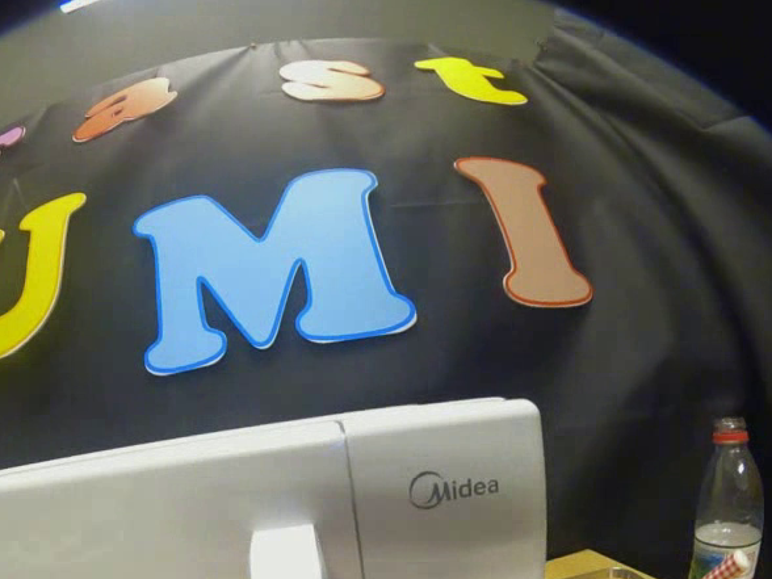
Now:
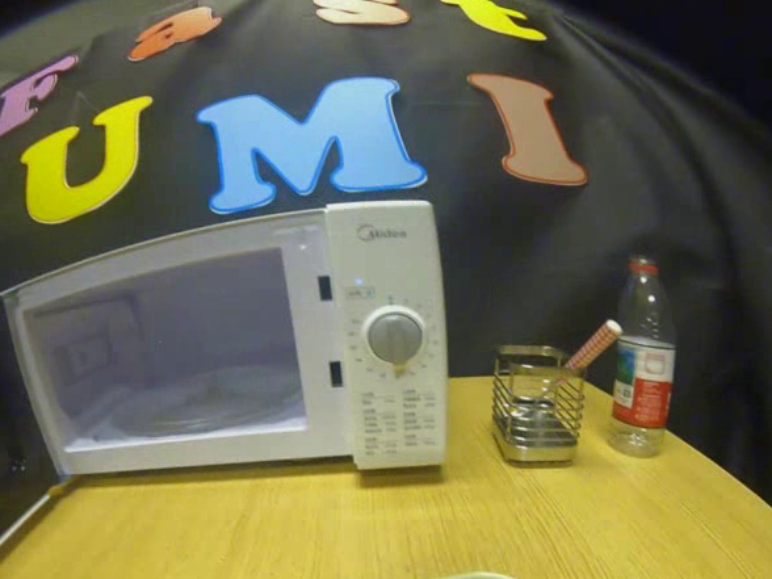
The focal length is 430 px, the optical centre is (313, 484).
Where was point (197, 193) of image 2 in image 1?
[130, 342]
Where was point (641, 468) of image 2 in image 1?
out of view
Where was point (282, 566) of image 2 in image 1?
out of view
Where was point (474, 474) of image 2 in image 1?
out of view
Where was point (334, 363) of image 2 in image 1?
out of view
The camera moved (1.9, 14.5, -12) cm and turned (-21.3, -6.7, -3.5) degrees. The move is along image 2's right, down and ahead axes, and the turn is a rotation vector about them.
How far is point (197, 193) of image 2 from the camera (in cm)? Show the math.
In image 1: (130, 342)
Lens distortion: too large to triangulate
Depth by eye ≈ 50.6 cm
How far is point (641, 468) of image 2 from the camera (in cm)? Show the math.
In image 1: out of view, so can't triangulate
Depth by eye ≈ 30.4 cm
